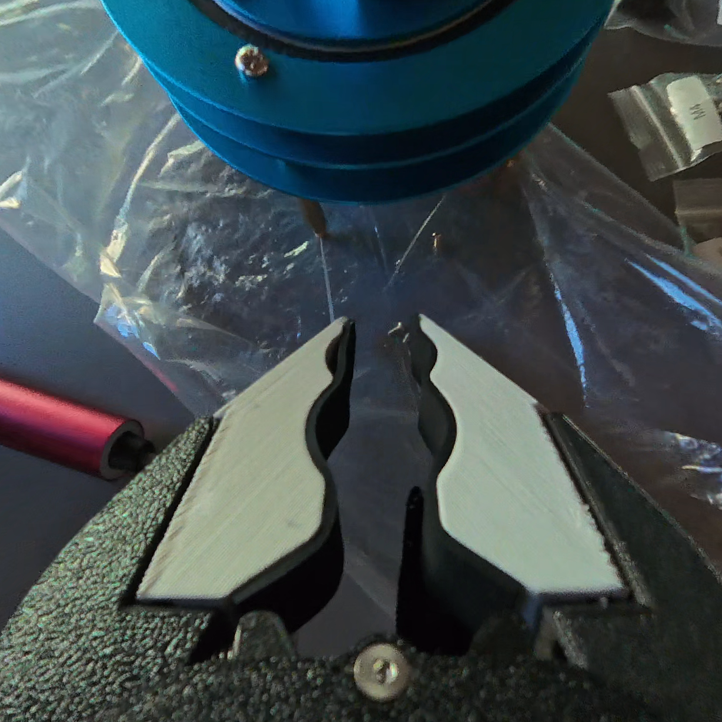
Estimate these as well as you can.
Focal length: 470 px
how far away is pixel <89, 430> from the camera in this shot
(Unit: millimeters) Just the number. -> 148
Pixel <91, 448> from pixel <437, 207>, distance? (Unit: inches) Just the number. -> 5.3
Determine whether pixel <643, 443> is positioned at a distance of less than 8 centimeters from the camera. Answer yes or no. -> No.
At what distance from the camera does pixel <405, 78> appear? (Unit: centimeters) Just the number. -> 9.5
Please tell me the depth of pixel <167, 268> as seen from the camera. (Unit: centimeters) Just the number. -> 17.2
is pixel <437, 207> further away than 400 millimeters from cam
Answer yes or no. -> No.
